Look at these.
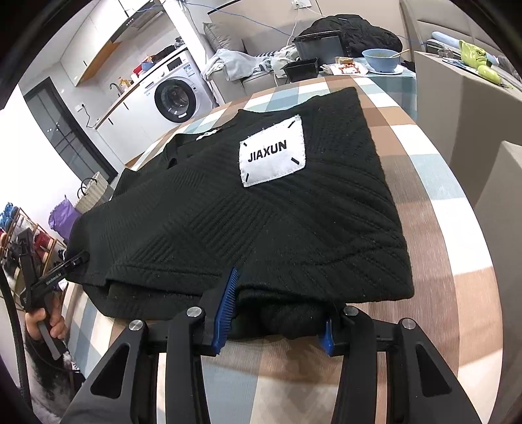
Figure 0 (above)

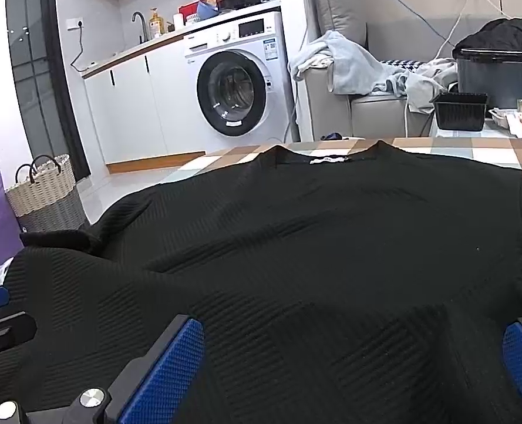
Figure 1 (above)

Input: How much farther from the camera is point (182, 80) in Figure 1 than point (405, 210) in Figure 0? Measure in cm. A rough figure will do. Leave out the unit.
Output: 237
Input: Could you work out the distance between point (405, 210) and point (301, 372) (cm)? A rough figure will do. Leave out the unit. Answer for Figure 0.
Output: 15
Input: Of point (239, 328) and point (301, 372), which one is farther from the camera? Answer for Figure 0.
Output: point (239, 328)
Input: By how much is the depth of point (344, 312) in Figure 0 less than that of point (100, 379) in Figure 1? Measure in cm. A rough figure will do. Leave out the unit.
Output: 14
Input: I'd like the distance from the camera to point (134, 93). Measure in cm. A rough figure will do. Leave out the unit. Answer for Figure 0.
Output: 165
